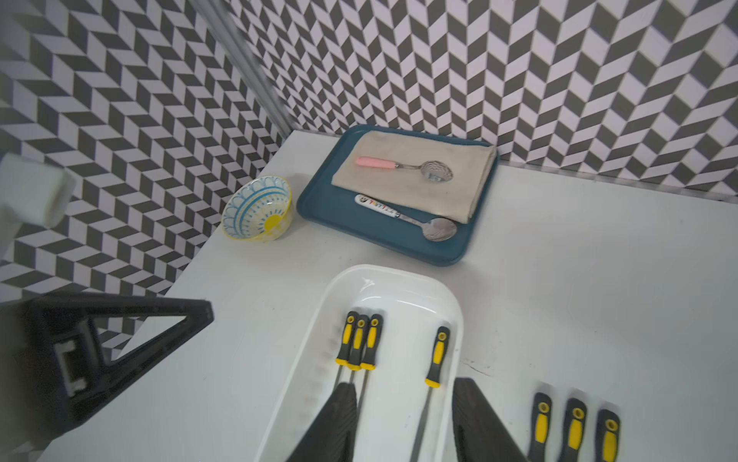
A string stretched from the black-and-yellow handle at pixel (438,354) to the spot at pixel (326,222) would measure 258 mm.
The camera is separated from the black-and-yellow handle at pixel (438,354) by 298 mm.
The camera sees the spot at pixel (238,26) at a depth of 477 mm.
